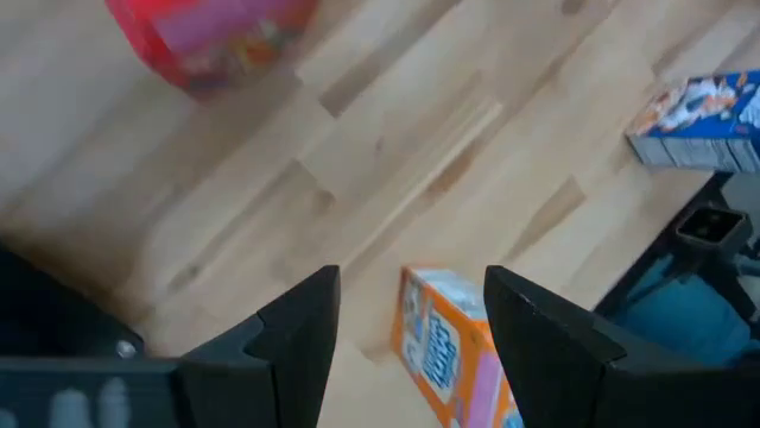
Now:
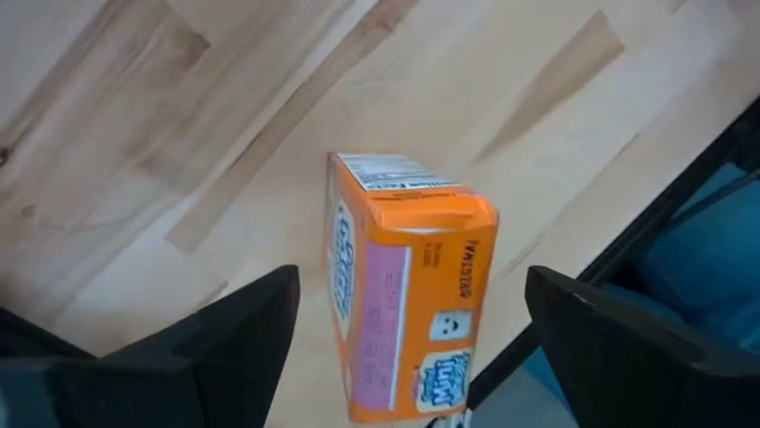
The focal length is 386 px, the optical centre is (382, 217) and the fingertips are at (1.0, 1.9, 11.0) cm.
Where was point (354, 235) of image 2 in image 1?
[458, 342]
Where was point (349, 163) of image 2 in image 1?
[435, 286]
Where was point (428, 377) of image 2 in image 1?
[506, 424]
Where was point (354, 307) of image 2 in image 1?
[458, 384]
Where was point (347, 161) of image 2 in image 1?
[430, 282]
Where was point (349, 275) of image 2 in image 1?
[450, 363]
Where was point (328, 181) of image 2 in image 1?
[403, 288]
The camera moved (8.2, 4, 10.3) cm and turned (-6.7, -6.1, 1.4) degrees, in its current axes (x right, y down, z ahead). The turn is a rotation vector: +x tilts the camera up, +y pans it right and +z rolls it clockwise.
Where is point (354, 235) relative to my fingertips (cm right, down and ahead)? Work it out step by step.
Match in image 1: (458, 342)
Lens distortion: small
Corrected for the turn = (458, 342) rotated by (6.7, 6.1, -1.4) degrees = (501, 294)
Disparity in x = 501 - 354 = 147 px
Pixels from centre = 501 - 382 = 119 px
Depth = (focal length * move right - pixels from centre * move ahead) / disparity = (386 * 8.2 - 119 * 10.3) / 147 = (3165.2 - 1225.7) / 147 = 1939.5 / 147 = 13.2 cm
Right of the camera = (x - centre x) * depth / focal length = (354 - 382) * 13.2 / 386 = -1.0 cm
Down from the camera = (y - centre y) * depth / focal length = (235 - 217) * 13.2 / 386 = 0.6 cm
From the fingertips = (right, down, depth) - fingertips = (-1.0, 0.6, 13.2) - (1.0, 1.9, 11.0) = (-2.0, -1.3, 2.2) cm
If I closed now, would that point be between the fingertips? no
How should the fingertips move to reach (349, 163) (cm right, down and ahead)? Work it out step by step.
Match in image 1: (435, 286)
Lens distortion: small
Corrected for the turn = (435, 286) rotated by (6.7, 6.1, -1.4) degrees = (478, 239)
Disparity in x = 478 - 349 = 129 px
Pixels from centre = 478 - 382 = 96 px
Depth = (focal length * move right - pixels from centre * move ahead) / disparity = (386 * 8.2 - 96 * 10.3) / 129 = (3165.2 - 988.8) / 129 = 2176.4 / 129 = 16.9 cm
Right of the camera = (x - centre x) * depth / focal length = (349 - 382) * 16.9 / 386 = -1.4 cm
Down from the camera = (y - centre y) * depth / focal length = (163 - 217) * 16.9 / 386 = -2.4 cm
From the fingertips = (right, down, depth) - fingertips = (-1.4, -2.4, 16.9) - (1.0, 1.9, 11.0) = (-2.4, -4.3, 5.9) cm
If I closed now, would that point be between the fingertips? no
